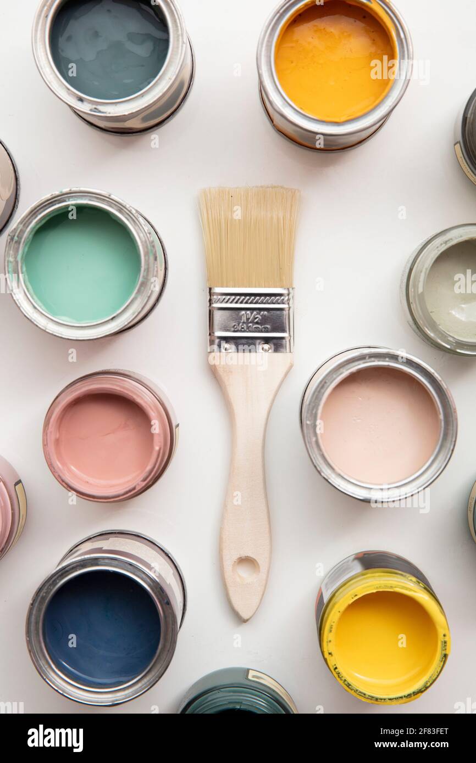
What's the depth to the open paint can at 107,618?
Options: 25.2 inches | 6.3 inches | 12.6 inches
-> 12.6 inches
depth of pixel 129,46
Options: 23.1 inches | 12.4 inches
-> 12.4 inches
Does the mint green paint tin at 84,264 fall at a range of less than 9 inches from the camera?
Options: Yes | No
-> No
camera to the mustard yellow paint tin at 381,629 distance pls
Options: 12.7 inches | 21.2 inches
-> 12.7 inches
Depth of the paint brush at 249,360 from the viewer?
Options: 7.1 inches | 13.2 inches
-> 13.2 inches
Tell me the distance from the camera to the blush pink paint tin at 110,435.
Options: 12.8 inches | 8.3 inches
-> 12.8 inches
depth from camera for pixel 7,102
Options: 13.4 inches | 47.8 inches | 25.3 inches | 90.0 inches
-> 13.4 inches
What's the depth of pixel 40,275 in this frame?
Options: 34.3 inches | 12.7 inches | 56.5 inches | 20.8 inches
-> 12.7 inches
